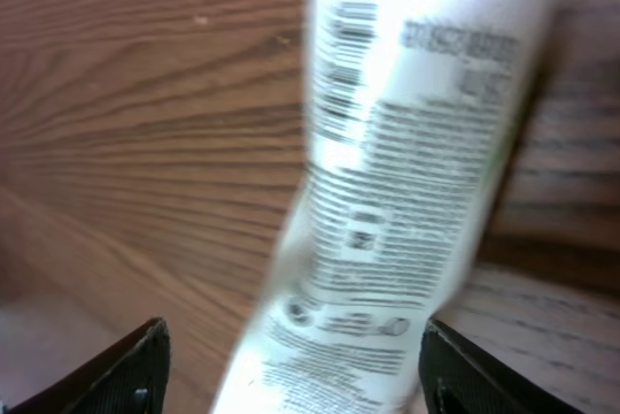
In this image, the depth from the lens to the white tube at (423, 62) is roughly 83 millimetres.
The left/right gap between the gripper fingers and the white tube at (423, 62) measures 29 millimetres right.
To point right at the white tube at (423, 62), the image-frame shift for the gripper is up.
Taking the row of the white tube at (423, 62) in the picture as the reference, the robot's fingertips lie below it.
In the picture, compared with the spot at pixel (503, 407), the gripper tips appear higher.
